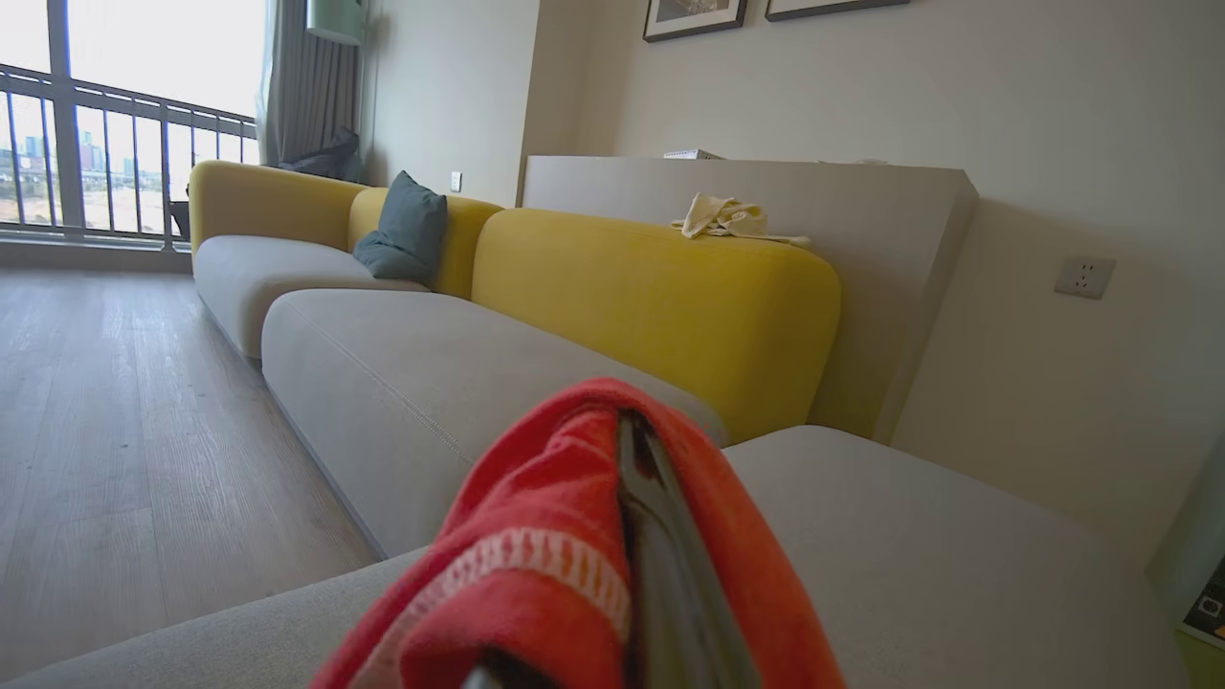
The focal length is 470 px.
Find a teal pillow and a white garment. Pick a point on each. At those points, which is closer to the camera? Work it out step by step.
Teal pillow: at (397, 252), depth ≈ 154.6 cm
White garment: at (721, 216), depth ≈ 102.5 cm
Depths: 102.5 < 154.6
Answer: white garment
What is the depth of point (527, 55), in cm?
174.9
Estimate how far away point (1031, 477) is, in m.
1.028
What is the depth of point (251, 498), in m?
0.923
